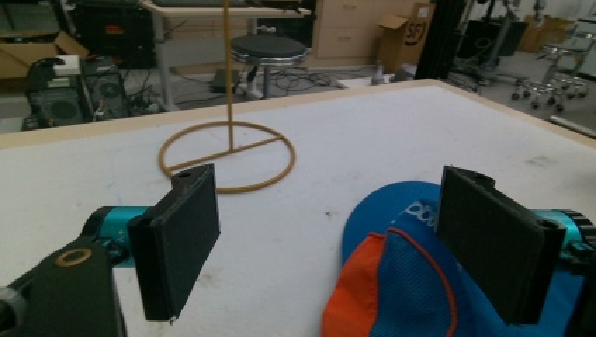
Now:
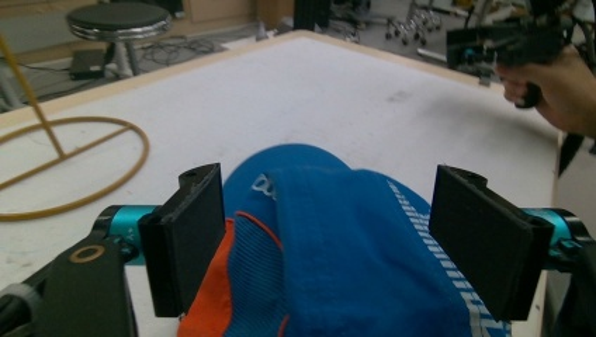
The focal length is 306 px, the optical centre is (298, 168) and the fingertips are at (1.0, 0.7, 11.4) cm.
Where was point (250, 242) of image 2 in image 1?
[405, 256]
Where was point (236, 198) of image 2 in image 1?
[379, 217]
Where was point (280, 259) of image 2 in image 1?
[436, 277]
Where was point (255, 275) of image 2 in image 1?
[408, 286]
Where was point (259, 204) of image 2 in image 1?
[413, 226]
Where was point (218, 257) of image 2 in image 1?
[366, 263]
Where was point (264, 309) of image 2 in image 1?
[418, 317]
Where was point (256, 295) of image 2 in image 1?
[408, 303]
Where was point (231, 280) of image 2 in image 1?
[380, 285]
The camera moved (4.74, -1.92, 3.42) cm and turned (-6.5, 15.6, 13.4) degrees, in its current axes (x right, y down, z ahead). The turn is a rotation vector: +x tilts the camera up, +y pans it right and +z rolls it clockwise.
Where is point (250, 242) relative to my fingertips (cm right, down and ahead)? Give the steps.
Match in image 1: (405, 256)
Lens distortion: small
Without the rotation = (405, 256) rotated by (6.5, -15.6, -13.4) degrees = (329, 200)
Disparity in x = 329 - 250 = 79 px
Pixels from centre = 329 - 298 = 31 px
Depth = (focal length · move right - pixels from centre · move ahead) / disparity = (306 · 4.74 - 31 · 3.42) / 79 = (1450.44 - 106.02) / 79 = 1344.42 / 79 = 17.0 cm
Right of the camera = (x - centre x) · depth / focal length = (250 - 298) · 17.0 / 306 = -2.7 cm
Down from the camera = (y - centre y) · depth / focal length = (242 - 168) · 17.0 / 306 = 4.1 cm
From the fingertips = (right, down, depth) - fingertips = (-2.7, 4.1, 17.0) - (1.0, 0.7, 11.4) = (-3.7, 3.4, 5.6) cm
Between the fingers? no
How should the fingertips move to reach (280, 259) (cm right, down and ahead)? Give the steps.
Match in image 1: (436, 277)
Lens distortion: small
Without the rotation = (436, 277) rotated by (6.5, -15.6, -13.4) degrees = (358, 210)
Disparity in x = 358 - 280 = 78 px
Pixels from centre = 358 - 298 = 60 px
Depth = (focal length · move right - pixels from centre · move ahead) / disparity = (306 · 4.74 - 60 · 3.42) / 78 = (1450.44 - 205.2) / 78 = 1245.24 / 78 = 16.0 cm
Right of the camera = (x - centre x) · depth / focal length = (280 - 298) · 16.0 / 306 = -0.9 cm
Down from the camera = (y - centre y) · depth / focal length = (259 - 168) · 16.0 / 306 = 4.8 cm
From the fingertips = (right, down, depth) - fingertips = (-0.9, 4.8, 16.0) - (1.0, 0.7, 11.4) = (-1.9, 4.1, 4.6) cm
Between the fingers? no
